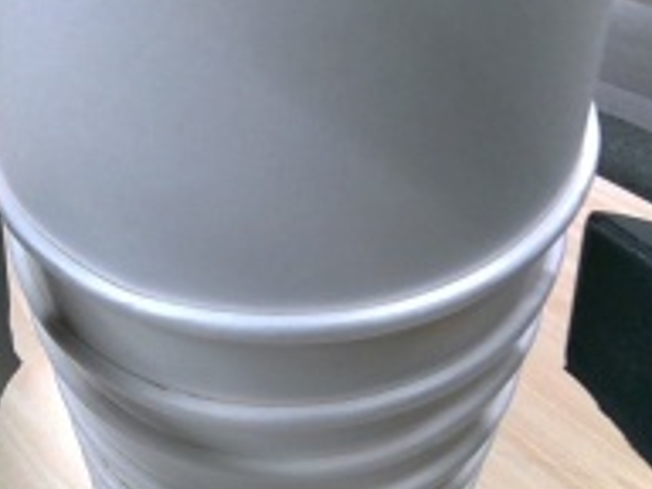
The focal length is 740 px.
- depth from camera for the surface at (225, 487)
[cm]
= 8.8
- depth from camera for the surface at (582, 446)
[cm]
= 36.6
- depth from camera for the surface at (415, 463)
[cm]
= 9.1
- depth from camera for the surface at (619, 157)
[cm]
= 149.4
